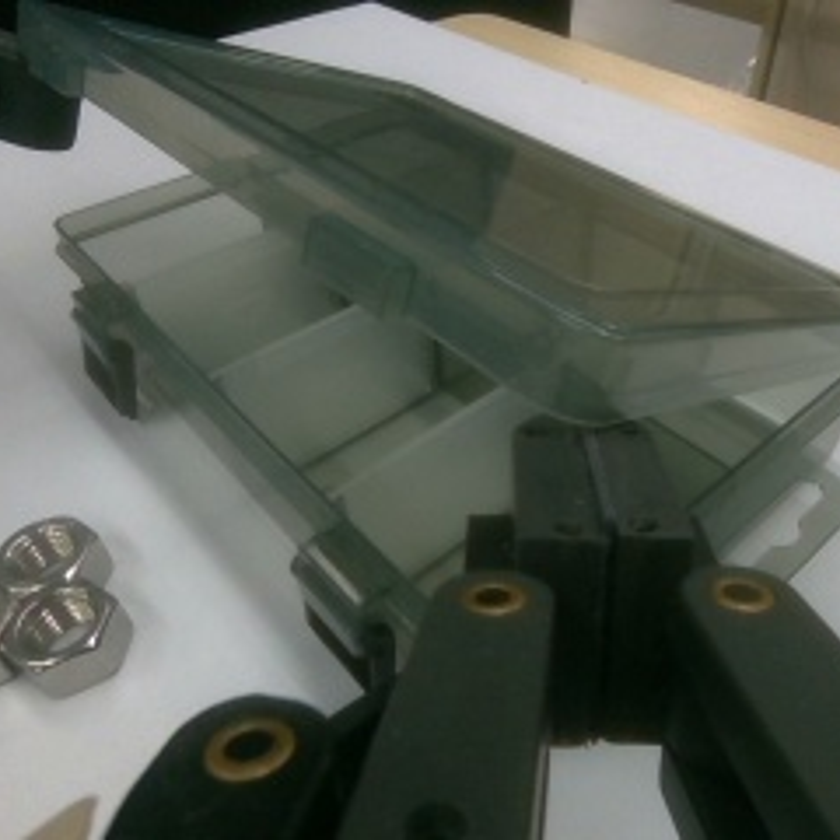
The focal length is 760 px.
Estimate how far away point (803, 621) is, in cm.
6.7
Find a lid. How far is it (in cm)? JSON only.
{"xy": [645, 337], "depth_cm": 9.3}
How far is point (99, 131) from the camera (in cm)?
35.5
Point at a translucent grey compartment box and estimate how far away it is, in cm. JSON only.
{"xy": [355, 421], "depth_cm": 20.4}
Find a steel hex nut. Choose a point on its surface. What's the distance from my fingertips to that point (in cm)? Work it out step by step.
Where the fingertips would meet: at (566, 465), depth ≈ 11.2 cm
Steel hex nut: at (68, 638), depth ≈ 15.5 cm
Forward = object depth - fingertip depth = 15.5 - 11.2 = 4.3 cm
Right of the fingertips ≈ -9.9 cm
Down from the fingertips ≈ 3.8 cm
Distance = √(forward² + right² + down²) = √(4.3² + (-9.9)² + 3.8²) = 11.4 cm
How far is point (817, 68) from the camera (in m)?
1.645
